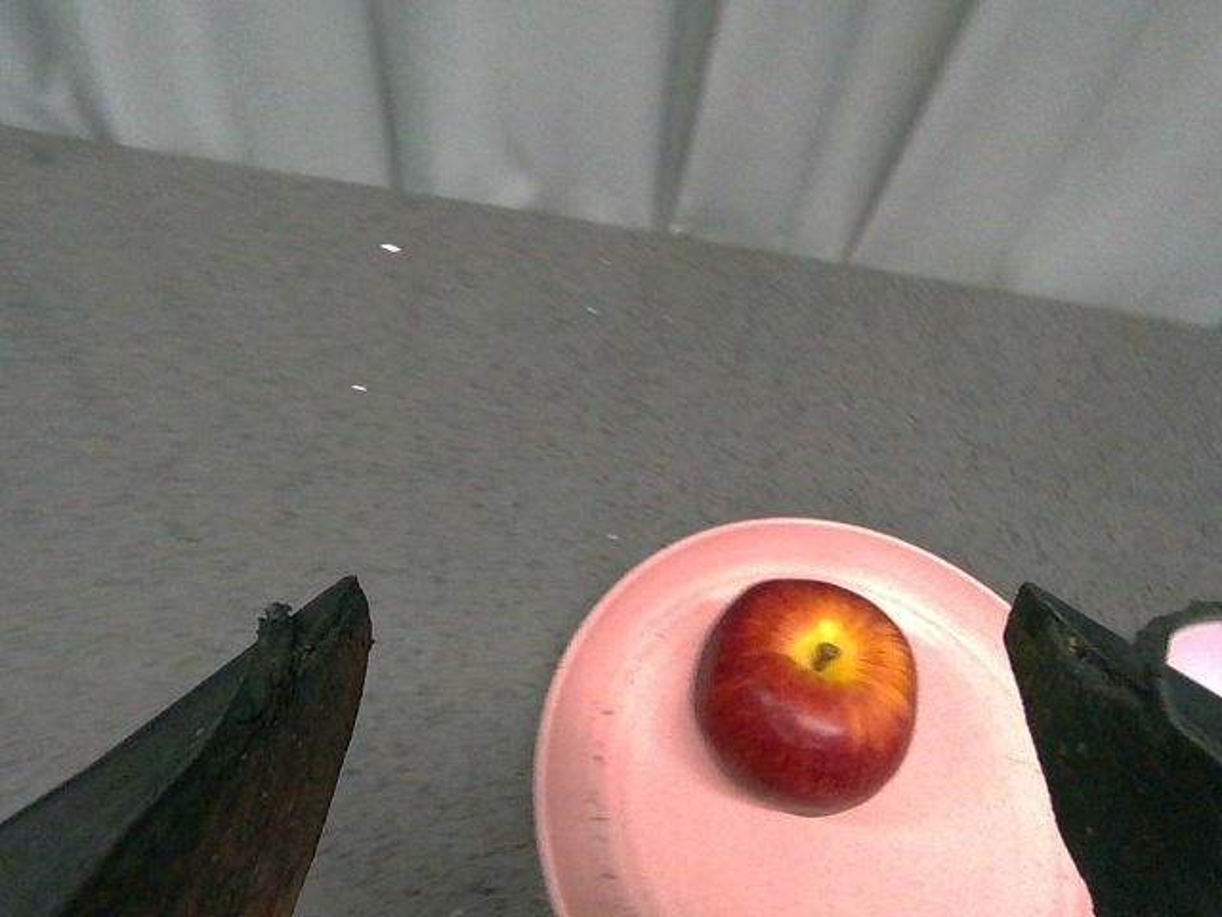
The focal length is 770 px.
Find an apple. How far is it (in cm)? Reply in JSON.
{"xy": [804, 696], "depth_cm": 24.5}
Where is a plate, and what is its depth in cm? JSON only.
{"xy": [646, 835], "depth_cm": 27.6}
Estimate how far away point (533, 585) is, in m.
0.348
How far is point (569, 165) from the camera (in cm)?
51.5
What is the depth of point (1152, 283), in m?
0.518
